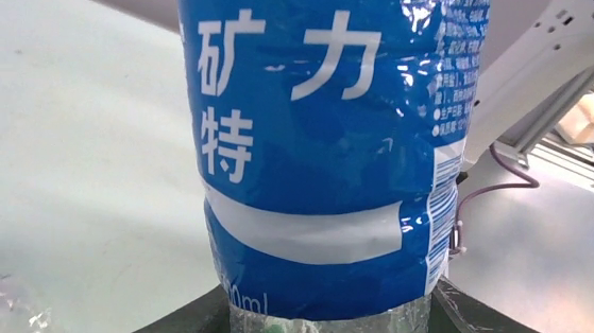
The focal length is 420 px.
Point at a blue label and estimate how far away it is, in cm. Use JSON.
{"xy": [332, 68], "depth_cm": 6.6}
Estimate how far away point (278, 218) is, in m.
0.076
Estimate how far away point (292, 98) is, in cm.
6.8
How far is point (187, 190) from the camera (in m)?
0.505
